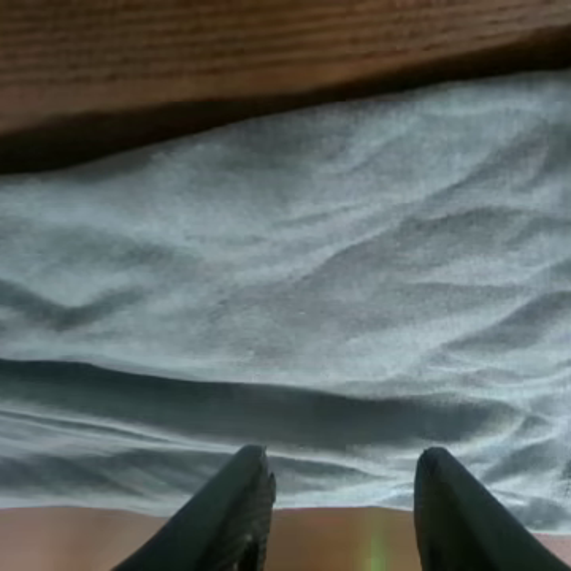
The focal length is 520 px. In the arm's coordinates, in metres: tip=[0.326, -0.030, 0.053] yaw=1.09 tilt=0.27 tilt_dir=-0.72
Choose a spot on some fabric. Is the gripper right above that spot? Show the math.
Fabric: at (357, 283)
Spot straight below the gripper: (355, 286)
Offset right in the picture ~ 0.000 m
Offset up in the picture ~ 0.000 m
Picture right, in the arm's axes = (cos(yaw), sin(yaw)) = (cos(1.09), sin(1.09)) = (0.462, 0.887)
Picture up, in the arm's axes = (-sin(yaw), cos(yaw)) = (-0.887, 0.462)
Move = offset right * picture right + offset up * picture up = 0.000 * (0.462, 0.887) + 0.000 * (-0.887, 0.462) = (0.000, 0.000) m
Target = tip + move = (0.326, -0.030) + (0.000, 0.000) = (0.326, -0.030) m
Length of the move = sqrt(0.000**2 + 0.000**2) = 0.000 m
Lined up (within 0.02 m)? 0.000 < 0.02, so yes
